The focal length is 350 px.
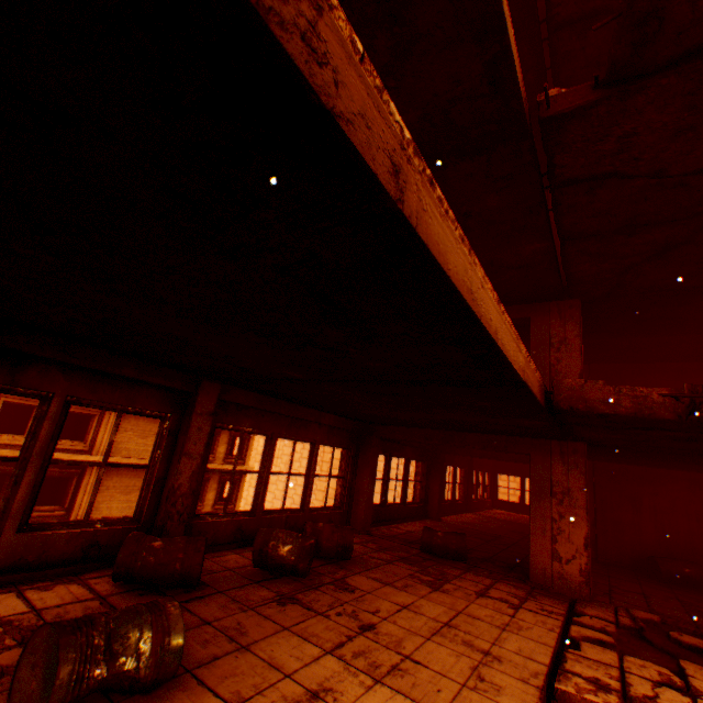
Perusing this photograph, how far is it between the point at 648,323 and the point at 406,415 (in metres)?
6.27

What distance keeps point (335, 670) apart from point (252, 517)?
385 cm

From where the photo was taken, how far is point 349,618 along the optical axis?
4.06m

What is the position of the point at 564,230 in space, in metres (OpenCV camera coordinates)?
(3.35, -1.92, 5.55)

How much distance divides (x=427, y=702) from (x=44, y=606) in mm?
3625

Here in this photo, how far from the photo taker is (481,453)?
12312mm

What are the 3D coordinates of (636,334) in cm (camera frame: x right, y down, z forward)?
(710, -42, 876)

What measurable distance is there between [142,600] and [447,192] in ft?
20.8

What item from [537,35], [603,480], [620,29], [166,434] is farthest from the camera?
[603,480]

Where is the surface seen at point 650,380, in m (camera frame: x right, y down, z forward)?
(8.82, 0.86, 10.35)

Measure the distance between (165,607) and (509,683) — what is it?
315 centimetres

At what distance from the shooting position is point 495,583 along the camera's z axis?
244 inches

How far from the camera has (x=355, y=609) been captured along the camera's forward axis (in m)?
4.34

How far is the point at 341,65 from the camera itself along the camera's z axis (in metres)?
0.96

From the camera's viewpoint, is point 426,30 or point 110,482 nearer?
point 426,30

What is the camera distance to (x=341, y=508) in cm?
882

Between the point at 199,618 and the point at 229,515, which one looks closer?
the point at 199,618

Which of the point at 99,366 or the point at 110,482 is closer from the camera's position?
the point at 99,366

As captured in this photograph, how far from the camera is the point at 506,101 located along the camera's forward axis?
378 centimetres

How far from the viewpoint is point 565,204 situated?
504cm

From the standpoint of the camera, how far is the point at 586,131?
396cm

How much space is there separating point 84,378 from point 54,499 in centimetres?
2134

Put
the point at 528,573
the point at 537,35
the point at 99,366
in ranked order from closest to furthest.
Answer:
the point at 99,366 < the point at 537,35 < the point at 528,573
